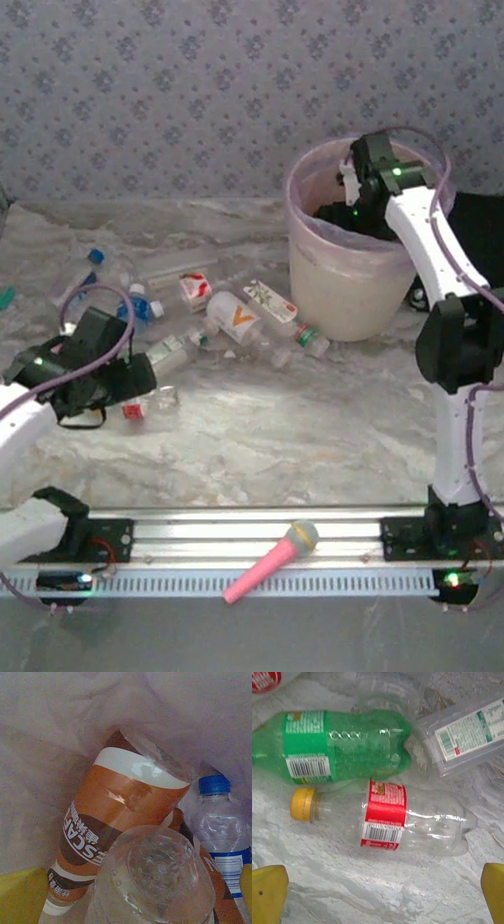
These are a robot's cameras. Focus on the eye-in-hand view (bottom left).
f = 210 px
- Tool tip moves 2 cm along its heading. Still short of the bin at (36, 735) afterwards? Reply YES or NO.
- YES.
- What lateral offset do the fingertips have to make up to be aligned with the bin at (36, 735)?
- 0.051 m to the left or so.
